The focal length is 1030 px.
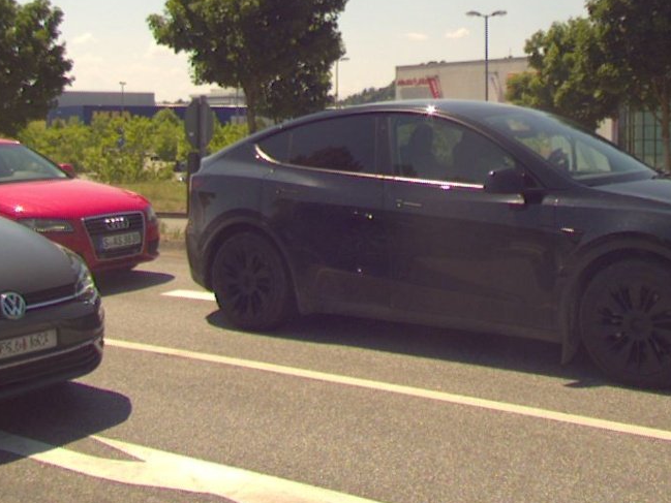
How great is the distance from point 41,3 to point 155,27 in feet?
41.8

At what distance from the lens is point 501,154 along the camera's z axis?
25.1 ft

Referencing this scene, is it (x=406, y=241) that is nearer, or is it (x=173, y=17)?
(x=406, y=241)

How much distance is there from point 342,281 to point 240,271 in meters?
0.87

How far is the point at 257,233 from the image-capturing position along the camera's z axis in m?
7.43

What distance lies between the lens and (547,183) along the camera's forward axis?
6171 millimetres

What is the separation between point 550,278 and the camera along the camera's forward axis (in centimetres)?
601

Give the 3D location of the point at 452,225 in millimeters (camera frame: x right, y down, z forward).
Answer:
(708, -154, 6264)

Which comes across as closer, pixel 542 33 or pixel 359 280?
pixel 359 280

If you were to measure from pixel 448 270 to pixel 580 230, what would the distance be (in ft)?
3.04

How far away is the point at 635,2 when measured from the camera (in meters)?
28.6

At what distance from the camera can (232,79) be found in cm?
2906

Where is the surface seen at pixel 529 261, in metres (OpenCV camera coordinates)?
(1.13, 0.05, 6.04)

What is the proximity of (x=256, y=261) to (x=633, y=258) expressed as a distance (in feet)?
9.17

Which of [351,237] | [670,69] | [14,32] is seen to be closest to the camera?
[351,237]

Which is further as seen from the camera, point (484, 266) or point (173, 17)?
point (173, 17)

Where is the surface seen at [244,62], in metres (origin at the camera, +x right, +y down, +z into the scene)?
(-2.57, -5.13, 28.52)

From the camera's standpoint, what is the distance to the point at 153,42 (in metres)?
28.0

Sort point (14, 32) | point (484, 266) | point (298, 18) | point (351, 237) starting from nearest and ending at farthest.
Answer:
point (484, 266), point (351, 237), point (298, 18), point (14, 32)

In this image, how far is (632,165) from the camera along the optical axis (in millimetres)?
7365

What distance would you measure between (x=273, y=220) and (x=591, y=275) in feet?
7.46

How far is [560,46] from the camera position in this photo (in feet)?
124

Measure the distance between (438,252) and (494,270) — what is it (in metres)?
0.44
